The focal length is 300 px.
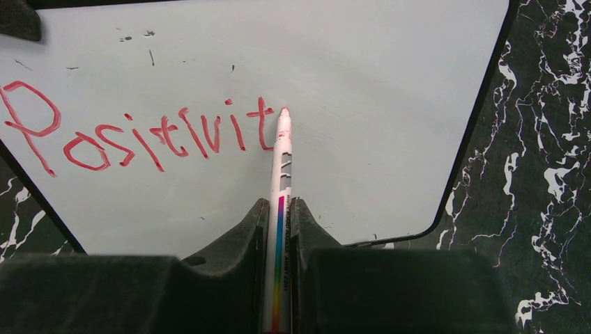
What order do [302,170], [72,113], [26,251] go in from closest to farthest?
[72,113]
[302,170]
[26,251]

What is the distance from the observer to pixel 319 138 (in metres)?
0.195

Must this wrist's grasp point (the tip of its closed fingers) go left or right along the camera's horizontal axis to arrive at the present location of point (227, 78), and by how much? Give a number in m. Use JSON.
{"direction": "left", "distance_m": 0.029}

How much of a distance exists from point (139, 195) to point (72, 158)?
4.5 cm

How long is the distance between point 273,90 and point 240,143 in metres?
0.041

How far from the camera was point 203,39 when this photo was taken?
150mm

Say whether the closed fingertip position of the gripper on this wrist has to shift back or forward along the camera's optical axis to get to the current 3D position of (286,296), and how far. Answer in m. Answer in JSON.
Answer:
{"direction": "back", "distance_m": 0.043}

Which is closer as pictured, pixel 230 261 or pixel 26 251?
pixel 230 261

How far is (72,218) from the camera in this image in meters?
0.212

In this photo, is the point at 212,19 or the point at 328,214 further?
the point at 328,214

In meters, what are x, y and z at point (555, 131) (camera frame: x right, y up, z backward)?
(0.306, 0.046, -0.352)

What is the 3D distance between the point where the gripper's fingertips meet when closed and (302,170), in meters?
0.065

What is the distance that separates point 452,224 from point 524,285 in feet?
0.303

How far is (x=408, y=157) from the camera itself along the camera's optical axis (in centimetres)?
21.2

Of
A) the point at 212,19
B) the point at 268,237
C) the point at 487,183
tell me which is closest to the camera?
the point at 268,237

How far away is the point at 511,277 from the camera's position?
0.306 metres

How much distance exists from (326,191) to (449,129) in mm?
94

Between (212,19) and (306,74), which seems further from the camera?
(306,74)

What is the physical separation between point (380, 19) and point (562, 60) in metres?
0.375

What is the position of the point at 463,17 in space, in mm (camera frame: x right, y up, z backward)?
(87, 80, -155)

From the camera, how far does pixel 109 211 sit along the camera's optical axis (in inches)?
8.32

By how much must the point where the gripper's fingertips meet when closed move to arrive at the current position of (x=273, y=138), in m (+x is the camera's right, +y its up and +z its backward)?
(-0.006, 0.038, -0.042)

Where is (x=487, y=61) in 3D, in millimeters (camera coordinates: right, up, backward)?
(110, 63, -172)

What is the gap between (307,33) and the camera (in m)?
0.154

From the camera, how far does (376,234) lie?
264mm

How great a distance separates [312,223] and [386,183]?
13.3 cm

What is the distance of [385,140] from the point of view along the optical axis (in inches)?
7.94
